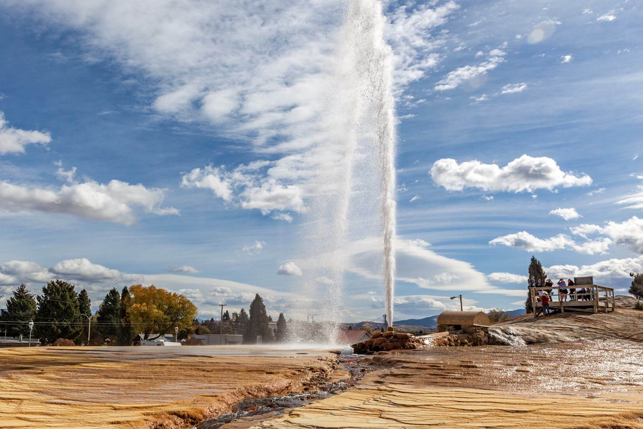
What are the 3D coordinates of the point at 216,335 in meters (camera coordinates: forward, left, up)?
(63.21, 14.80, -17.06)

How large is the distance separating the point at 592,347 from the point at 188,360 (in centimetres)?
1122

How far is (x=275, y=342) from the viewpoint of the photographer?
3847 centimetres

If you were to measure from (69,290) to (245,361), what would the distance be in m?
60.0

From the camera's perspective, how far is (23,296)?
2383 inches

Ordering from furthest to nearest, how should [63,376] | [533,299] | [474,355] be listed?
[533,299], [474,355], [63,376]

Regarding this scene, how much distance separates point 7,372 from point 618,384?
31.3ft

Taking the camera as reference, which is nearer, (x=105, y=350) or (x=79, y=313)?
(x=105, y=350)

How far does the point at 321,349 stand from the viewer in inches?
608

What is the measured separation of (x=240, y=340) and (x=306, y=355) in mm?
51695

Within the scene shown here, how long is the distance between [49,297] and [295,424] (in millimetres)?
64616

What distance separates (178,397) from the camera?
214 inches

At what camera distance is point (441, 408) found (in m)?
4.60

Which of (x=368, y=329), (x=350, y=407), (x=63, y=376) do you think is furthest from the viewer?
(x=368, y=329)

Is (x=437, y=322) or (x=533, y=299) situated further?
(x=533, y=299)

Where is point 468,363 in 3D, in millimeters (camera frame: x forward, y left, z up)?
(8570, -2776, -2829)

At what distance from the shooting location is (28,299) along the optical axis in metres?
60.8

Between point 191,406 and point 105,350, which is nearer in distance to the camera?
point 191,406

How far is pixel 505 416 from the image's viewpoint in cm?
409

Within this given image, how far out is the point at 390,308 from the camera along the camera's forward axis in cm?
1659

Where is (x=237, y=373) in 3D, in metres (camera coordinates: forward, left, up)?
(7.59, 1.42, -2.69)

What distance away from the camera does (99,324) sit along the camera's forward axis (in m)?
64.0

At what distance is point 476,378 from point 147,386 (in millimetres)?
4839
